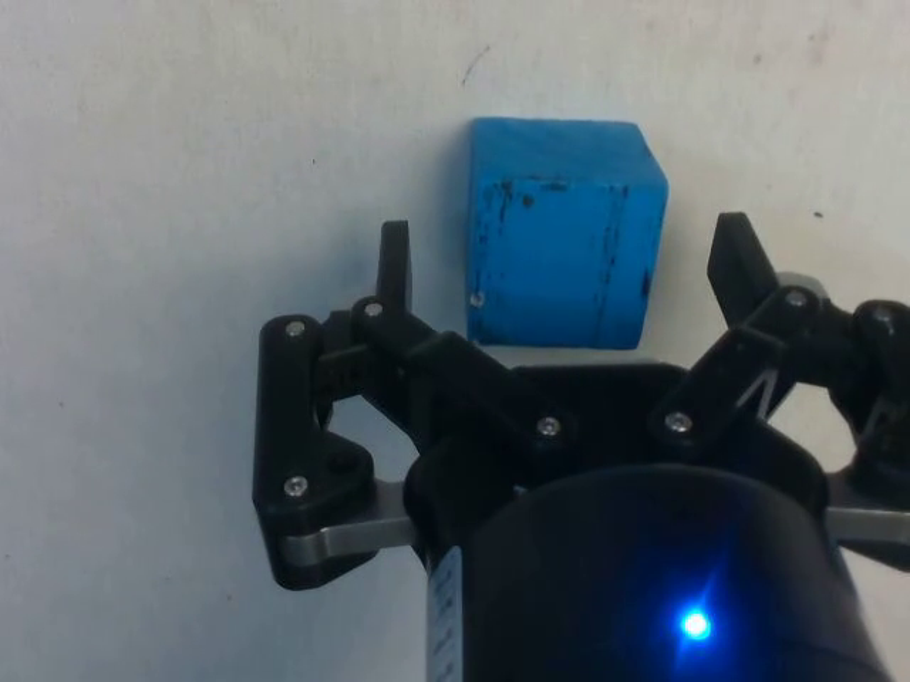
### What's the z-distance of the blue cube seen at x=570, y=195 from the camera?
8.6 inches

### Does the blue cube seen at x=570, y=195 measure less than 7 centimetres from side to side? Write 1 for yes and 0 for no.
1

